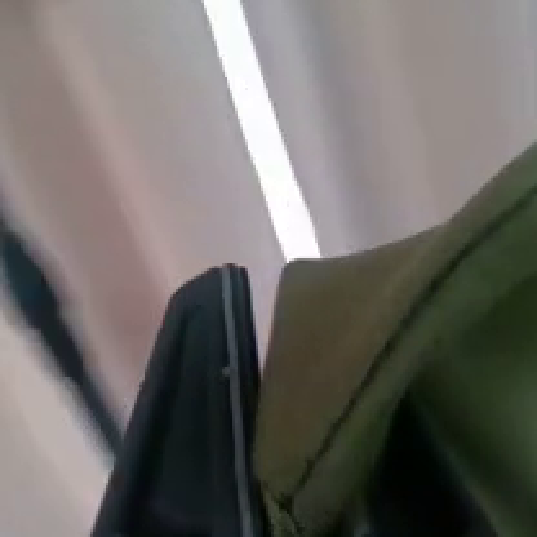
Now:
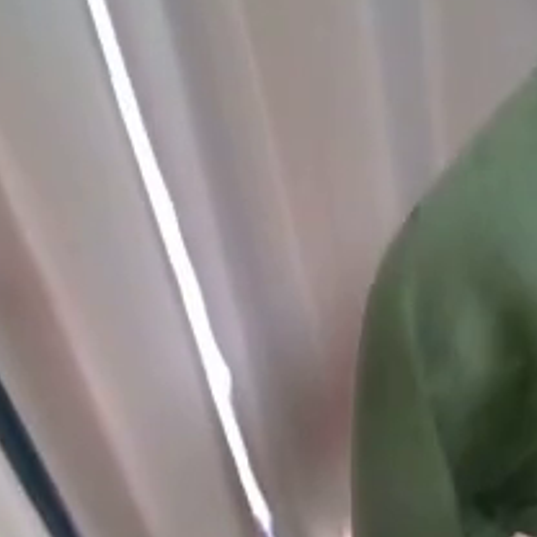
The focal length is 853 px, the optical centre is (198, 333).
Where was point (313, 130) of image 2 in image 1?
[462, 143]
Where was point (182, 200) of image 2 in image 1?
[316, 223]
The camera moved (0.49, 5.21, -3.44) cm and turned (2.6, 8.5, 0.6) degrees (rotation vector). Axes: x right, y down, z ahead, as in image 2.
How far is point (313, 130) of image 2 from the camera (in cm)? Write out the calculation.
In image 1: (462, 143)
Lens distortion: small
Without the rotation = (462, 143) rotated by (-2.6, -8.5, -0.6) degrees = (325, 187)
Shift in y = 187 − 130 = 57 px
Pixels from centre = 187 − 333 = -146 px
Depth = (focal length × move down − pixels from centre × move ahead) ÷ shift = (853 × 5.21 − (-146) × (-3.44)) ÷ 57 = (4444.13 − 502.24) ÷ 57 = 3941.89 ÷ 57 = 69.2 cm
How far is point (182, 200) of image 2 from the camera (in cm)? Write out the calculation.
In image 1: (316, 223)
Lens distortion: small
Without the rotation = (316, 223) rotated by (-2.6, -8.5, -0.6) degrees = (187, 262)
Shift in y = 262 − 200 = 62 px
Pixels from centre = 262 − 333 = -71 px
Depth = (focal length × move down − pixels from centre × move ahead) ÷ shift = (853 × 5.21 − (-71) × (-3.44)) ÷ 62 = (4444.13 − 244.24) ÷ 62 = 4199.89 ÷ 62 = 67.7 cm
